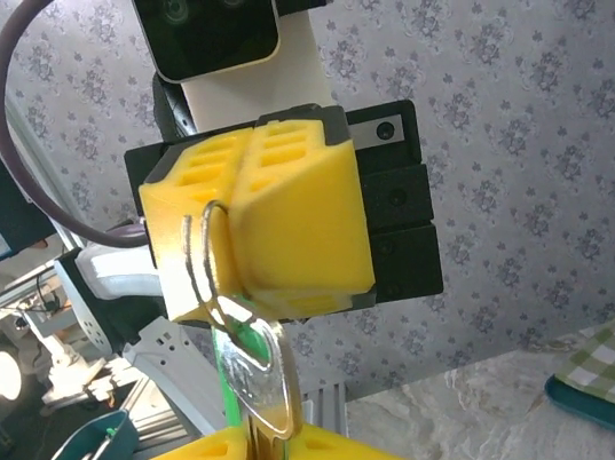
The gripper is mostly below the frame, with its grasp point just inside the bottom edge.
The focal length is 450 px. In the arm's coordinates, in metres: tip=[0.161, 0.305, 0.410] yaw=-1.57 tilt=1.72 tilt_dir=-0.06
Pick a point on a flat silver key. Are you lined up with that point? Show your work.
Flat silver key: at (269, 372)
Going straight down, the gripper lands at: (267, 444)
Gap right in the picture: about 0.009 m
Gap up in the picture: about -0.009 m (as if seen from straight overhead; perspective puts the point's pixel above the landing spot)
Picture right, in the arm's axes = (cos(yaw), sin(yaw)) = (cos(-1.57), sin(-1.57)) = (0.001, -1.000)
Picture up, in the arm's axes = (-sin(yaw), cos(yaw)) = (1.000, 0.001)
Move = gap right * picture right + gap up * picture up = 0.009 * (0.001, -1.000) + (-0.009) * (1.000, 0.001) = (-0.009, -0.009) m
Goal = tip + move = (0.161, 0.305) + (-0.009, -0.009) = (0.152, 0.296) m
Distance to move = sqrt((-0.009)^2 + (-0.009)^2) = 0.013 m
Lined up (within 0.02 m)? 0.013 < 0.02, so yes
